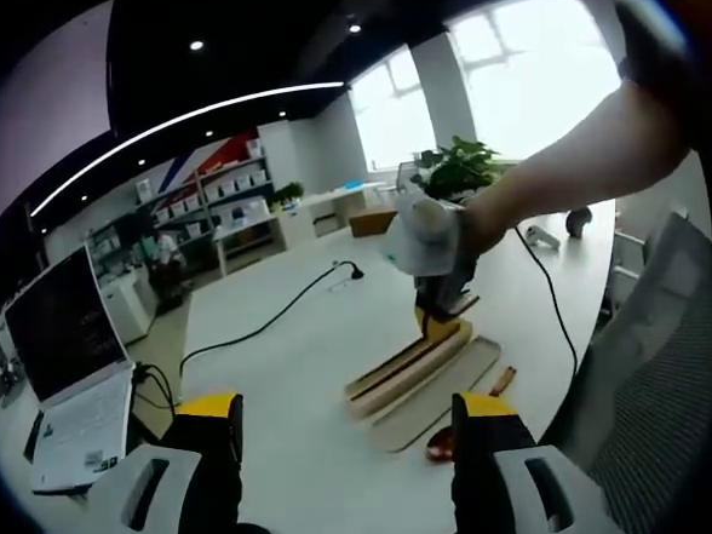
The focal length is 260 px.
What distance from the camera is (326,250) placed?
1.067 metres

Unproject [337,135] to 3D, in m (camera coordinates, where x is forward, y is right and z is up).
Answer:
(5.073, -0.411, 2.884)

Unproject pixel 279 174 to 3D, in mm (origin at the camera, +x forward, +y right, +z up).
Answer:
(5492, -1772, 2139)

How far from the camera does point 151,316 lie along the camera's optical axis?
2.870 meters

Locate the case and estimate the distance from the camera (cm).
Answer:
(406, 366), 37.0 cm

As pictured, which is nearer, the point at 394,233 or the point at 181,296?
the point at 394,233

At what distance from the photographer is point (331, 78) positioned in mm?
4093

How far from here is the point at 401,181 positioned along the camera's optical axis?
10.689ft

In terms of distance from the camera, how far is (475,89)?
2.202 meters

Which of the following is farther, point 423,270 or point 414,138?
point 414,138

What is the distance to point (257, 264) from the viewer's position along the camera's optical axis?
1.127m

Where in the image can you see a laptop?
(67, 372)

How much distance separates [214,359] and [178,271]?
4058 mm

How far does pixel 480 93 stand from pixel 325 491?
131.23 inches

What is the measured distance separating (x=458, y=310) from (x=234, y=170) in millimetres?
5905

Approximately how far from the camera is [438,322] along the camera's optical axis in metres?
0.305

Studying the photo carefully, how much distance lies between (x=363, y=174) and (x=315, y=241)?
12.958 feet

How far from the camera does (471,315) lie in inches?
17.92

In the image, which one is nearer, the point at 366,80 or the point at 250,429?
the point at 250,429
